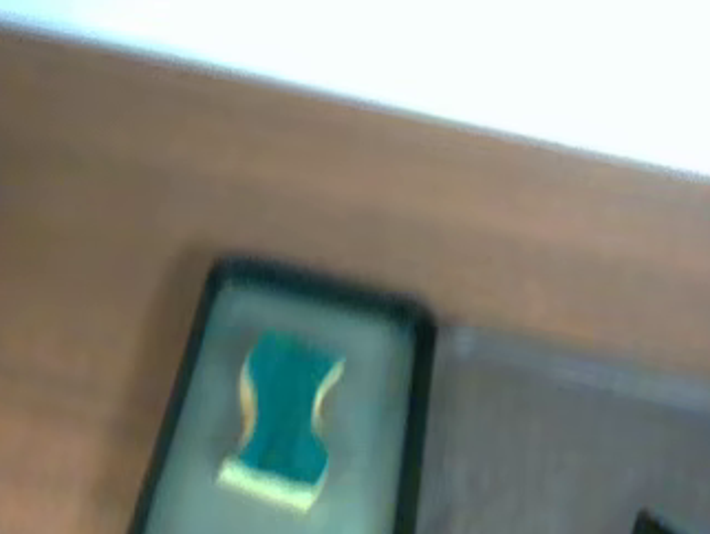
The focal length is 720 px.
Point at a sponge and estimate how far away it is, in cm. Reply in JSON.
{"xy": [278, 466], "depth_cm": 50.1}
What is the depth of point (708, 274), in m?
0.70
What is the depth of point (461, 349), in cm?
60.6
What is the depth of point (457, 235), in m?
0.68
